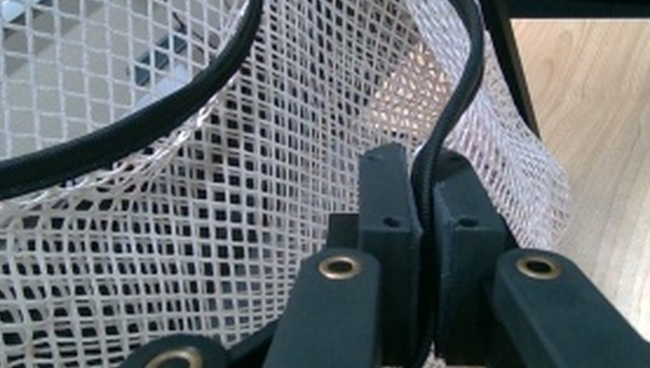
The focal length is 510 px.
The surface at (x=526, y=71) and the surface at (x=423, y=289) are 40.7 centimeters apart.
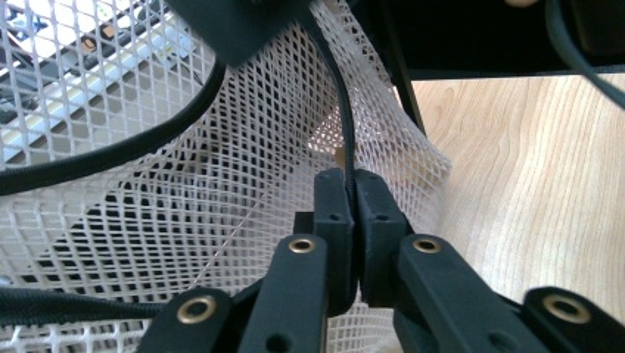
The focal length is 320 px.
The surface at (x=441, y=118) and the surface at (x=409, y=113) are 15.2 centimeters apart.
